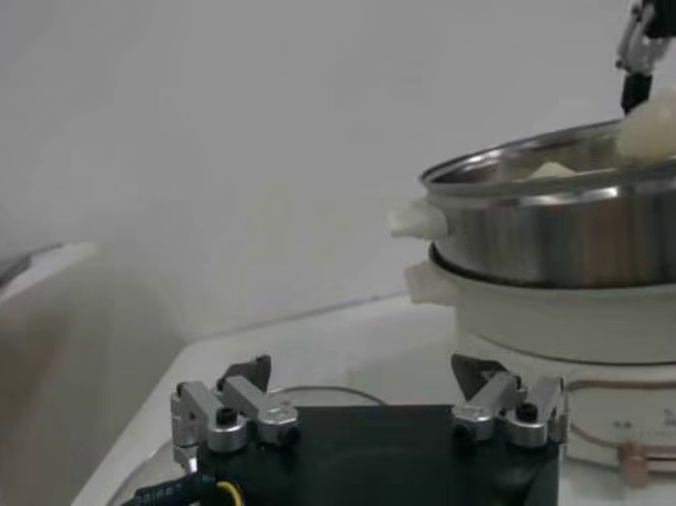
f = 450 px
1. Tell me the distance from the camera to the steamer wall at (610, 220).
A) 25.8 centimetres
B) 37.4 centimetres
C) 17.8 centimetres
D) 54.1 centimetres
A
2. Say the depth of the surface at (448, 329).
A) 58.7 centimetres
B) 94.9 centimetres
A
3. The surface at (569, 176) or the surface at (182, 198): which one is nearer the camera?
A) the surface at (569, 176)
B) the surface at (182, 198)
A
